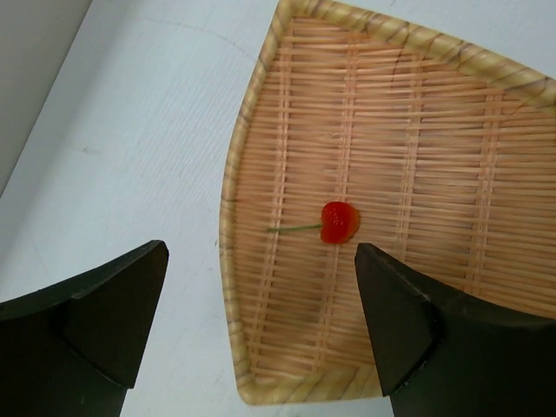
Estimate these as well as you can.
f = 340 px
1. How far is the surface at (42, 67) from me, looking through this camera? No need to be exact. Spell it out.
eleven inches
2. Depth reading at the surface at (110, 80)? No need to be exact. Spell it out.
eleven inches
3. From the camera, how far is the surface at (360, 58)? No need to be exact. Spell it out.
seven inches
